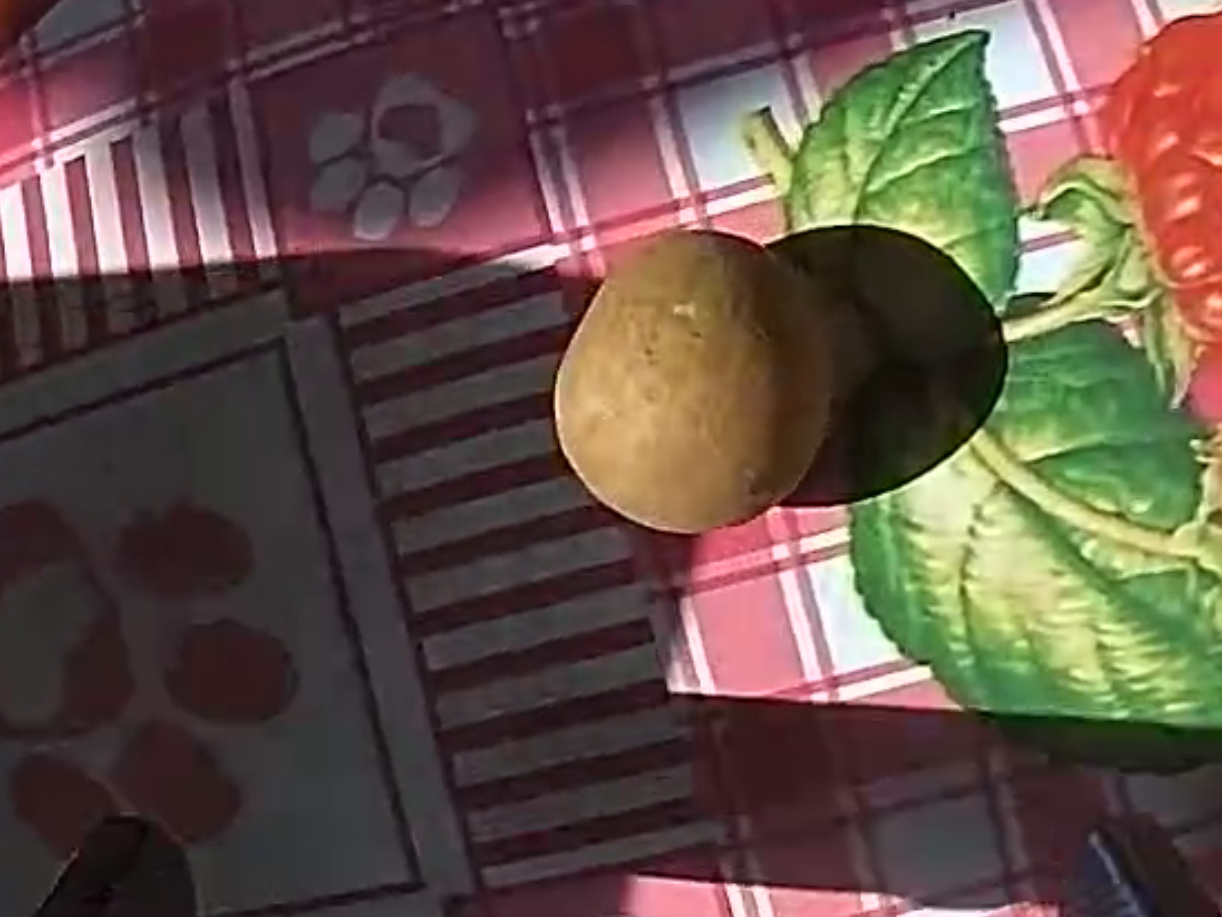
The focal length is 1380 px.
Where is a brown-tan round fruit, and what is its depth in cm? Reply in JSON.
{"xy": [699, 371], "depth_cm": 11.8}
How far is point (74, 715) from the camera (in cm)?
15.0
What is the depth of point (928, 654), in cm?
13.6
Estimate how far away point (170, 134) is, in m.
0.15
